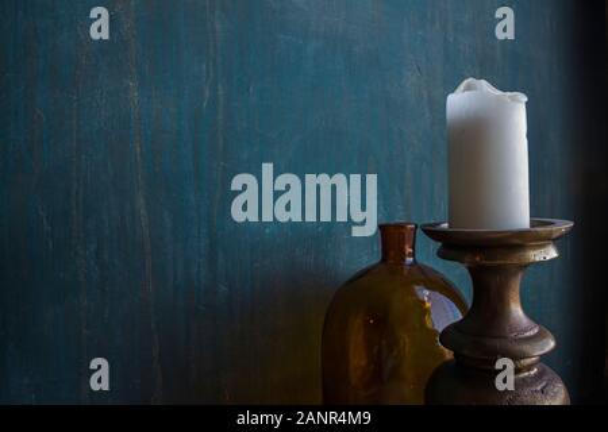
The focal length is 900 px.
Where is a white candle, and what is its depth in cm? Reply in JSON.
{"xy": [487, 158], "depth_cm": 75.1}
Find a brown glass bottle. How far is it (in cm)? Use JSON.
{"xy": [388, 327], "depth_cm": 88.4}
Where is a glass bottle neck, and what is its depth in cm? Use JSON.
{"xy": [397, 242], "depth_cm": 91.0}
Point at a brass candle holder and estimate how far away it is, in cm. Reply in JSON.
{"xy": [496, 319], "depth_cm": 75.0}
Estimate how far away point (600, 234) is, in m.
1.024
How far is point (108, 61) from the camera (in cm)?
97.8
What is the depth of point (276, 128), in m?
0.990
